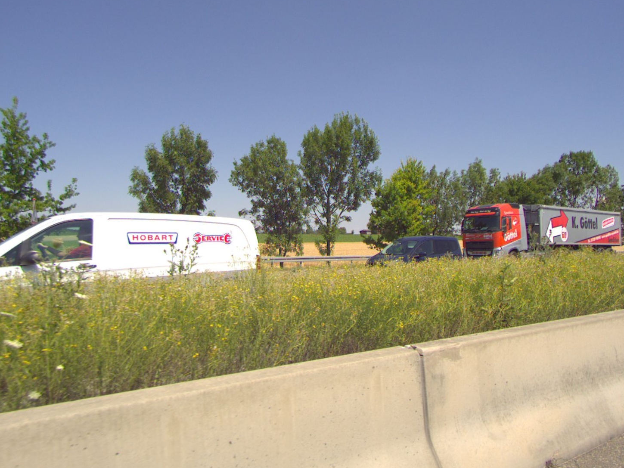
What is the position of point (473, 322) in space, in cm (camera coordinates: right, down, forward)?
(130, 69, 357)

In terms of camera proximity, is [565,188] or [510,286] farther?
[565,188]

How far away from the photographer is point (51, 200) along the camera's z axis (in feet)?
66.7

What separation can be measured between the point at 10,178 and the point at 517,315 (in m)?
23.9

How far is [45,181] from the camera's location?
20.2 meters

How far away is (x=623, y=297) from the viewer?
4.73m

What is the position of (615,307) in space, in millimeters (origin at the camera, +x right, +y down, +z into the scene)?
(2792, 649, 4169)

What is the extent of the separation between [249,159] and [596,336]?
25594mm

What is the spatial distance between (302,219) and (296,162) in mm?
3852

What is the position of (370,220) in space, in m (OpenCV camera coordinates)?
(4.72, -1.04, 35.24)

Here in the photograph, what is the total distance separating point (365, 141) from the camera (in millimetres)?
30708

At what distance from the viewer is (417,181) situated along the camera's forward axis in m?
35.2

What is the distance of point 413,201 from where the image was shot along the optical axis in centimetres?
3456

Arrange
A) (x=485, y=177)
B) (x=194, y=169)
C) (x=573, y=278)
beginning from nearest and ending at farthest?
1. (x=573, y=278)
2. (x=194, y=169)
3. (x=485, y=177)

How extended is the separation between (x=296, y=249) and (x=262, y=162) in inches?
792

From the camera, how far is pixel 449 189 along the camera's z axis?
135 ft

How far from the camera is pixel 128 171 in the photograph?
77.4ft

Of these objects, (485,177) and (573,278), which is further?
(485,177)

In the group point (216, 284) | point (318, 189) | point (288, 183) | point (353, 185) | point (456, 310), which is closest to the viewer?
point (216, 284)

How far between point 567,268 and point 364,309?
3491 millimetres

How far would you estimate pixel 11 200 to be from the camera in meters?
18.7

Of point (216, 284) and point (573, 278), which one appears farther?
point (573, 278)

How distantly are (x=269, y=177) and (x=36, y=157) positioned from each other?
1299 centimetres
